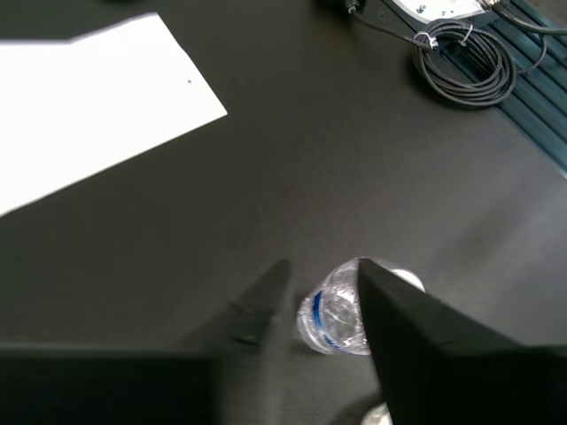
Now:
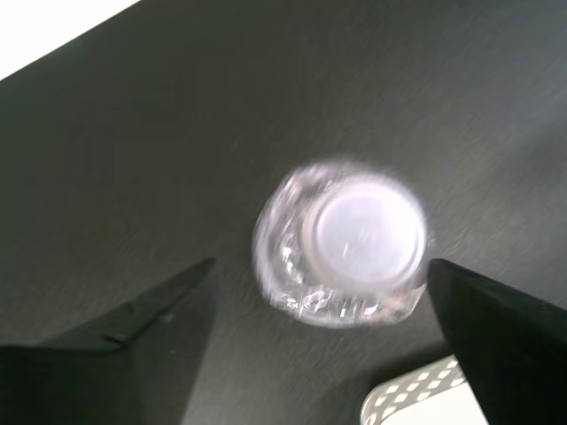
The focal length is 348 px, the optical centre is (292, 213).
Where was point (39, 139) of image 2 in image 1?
[118, 213]
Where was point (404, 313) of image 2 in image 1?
hidden
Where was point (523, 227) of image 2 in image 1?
[460, 289]
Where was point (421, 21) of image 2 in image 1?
[385, 151]
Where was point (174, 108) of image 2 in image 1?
[220, 197]
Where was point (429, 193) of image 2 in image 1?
[396, 263]
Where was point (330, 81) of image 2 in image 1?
[327, 186]
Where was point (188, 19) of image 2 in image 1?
[231, 139]
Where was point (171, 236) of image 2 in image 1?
[215, 288]
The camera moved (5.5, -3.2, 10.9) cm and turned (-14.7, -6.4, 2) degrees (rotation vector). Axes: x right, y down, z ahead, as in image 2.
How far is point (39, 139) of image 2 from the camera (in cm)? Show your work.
Match in image 1: (118, 213)
Lens distortion: small
Without the rotation = (118, 213) rotated by (14.7, 6.4, -2) degrees = (158, 129)
Shift in x = 158 - 39 = 119 px
Pixels from centre = 158 - 292 = -134 px
Depth = (focal length * move right - pixels from centre * move ahead) / shift = (348 * 5.5 - (-134) * 10.9) / 119 = (1914 - (-1460.6)) / 119 = 3374.6 / 119 = 28.4 cm
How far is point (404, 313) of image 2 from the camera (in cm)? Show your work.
Match in image 1: hidden, so can't triangulate
Depth by eye: about 26.1 cm
